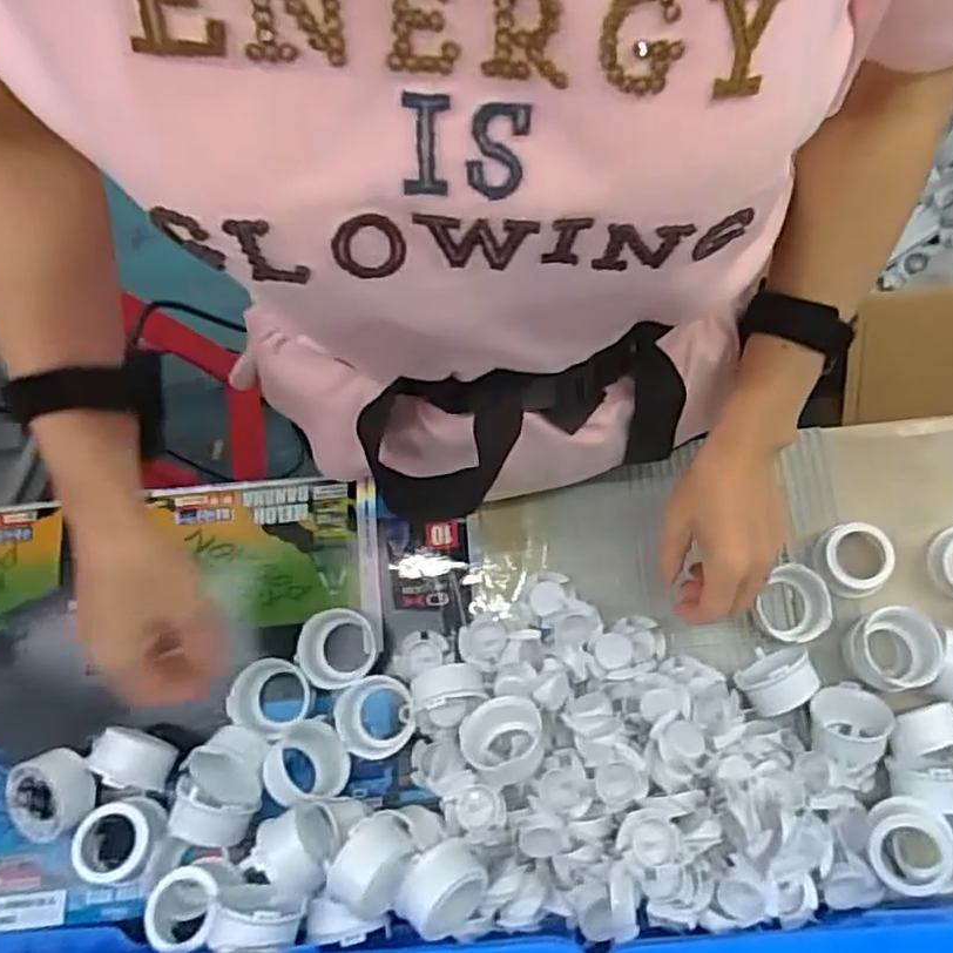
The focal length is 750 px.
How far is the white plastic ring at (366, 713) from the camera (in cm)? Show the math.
Endpoints: (374, 675), (374, 761)
Physical size ≈ 6.1 cm
Apparent size = 761 − 675 = 86 px
Distance from the camera = focal length × physical size / apparent size = 750 × 6.1 / 86 = 53.2 cm
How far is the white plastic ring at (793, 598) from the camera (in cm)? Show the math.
Endpoints: (751, 611), (834, 611)
Physical size ≈ 6.0 cm
Apparent size = 834 − 751 = 83 px
Distance from the camera = focal length × physical size / apparent size = 750 × 6.0 / 83 = 54.2 cm
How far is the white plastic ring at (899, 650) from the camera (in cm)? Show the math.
Endpoints: (843, 649), (944, 649)
Physical size ≈ 7.1 cm
Apparent size = 944 − 843 = 101 px
Distance from the camera = focal length × physical size / apparent size = 750 × 7.1 / 101 = 52.7 cm
